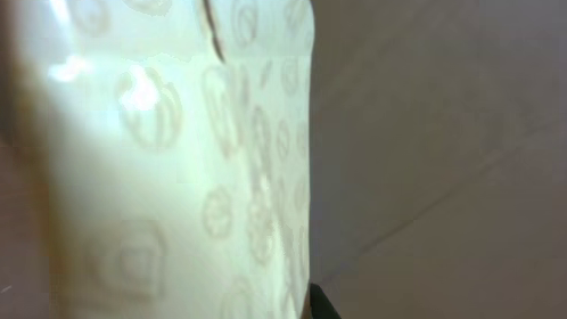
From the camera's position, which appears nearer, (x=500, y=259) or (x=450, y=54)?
(x=450, y=54)

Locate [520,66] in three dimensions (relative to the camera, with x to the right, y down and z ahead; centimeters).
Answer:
(17.1, -6.7, 27.6)

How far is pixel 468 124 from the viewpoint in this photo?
0.30 m

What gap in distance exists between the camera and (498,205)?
1.012 ft

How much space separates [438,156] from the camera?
314 mm

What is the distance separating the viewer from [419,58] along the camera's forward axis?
0.972 feet

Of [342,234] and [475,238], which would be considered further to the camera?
[342,234]

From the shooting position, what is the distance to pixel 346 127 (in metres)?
0.33

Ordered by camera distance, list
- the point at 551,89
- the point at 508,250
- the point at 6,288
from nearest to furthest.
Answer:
the point at 551,89, the point at 508,250, the point at 6,288

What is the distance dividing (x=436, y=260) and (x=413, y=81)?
16.2cm

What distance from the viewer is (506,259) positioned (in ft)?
1.04

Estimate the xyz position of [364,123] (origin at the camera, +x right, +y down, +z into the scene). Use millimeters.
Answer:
(70, -31, 327)

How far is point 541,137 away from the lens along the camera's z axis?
0.28 m

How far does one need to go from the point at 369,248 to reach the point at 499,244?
0.356ft

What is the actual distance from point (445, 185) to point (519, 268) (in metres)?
0.09

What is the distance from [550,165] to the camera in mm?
288

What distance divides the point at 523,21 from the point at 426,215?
6.51 inches

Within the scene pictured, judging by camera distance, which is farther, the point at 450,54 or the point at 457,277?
the point at 457,277

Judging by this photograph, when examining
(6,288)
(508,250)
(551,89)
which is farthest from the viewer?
(6,288)

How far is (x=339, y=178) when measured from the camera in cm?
34.9

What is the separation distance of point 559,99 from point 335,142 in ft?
0.55

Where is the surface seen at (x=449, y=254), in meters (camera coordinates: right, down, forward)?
(0.147, 0.085, 0.335)

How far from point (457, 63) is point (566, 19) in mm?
69
